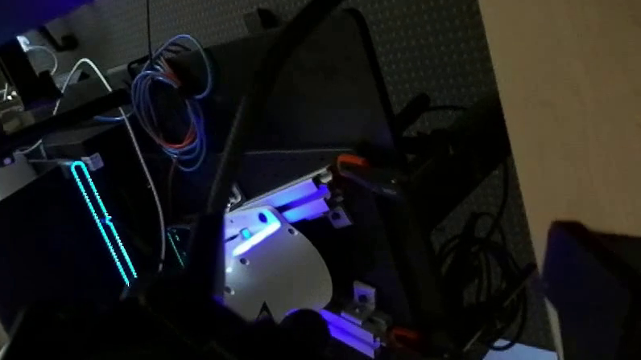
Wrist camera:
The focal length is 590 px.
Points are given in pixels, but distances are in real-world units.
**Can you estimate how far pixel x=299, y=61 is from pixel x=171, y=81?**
25.3 cm

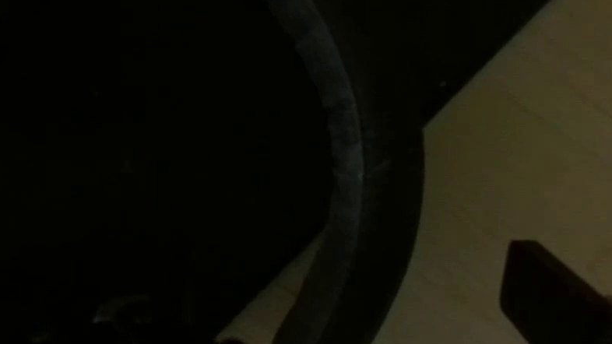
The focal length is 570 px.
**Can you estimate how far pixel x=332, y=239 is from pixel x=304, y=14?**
6.3 cm

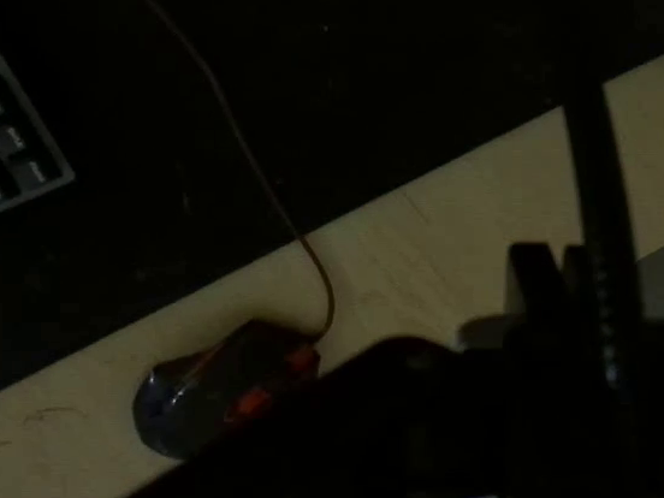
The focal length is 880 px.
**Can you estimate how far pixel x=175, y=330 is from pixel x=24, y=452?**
12.4 cm

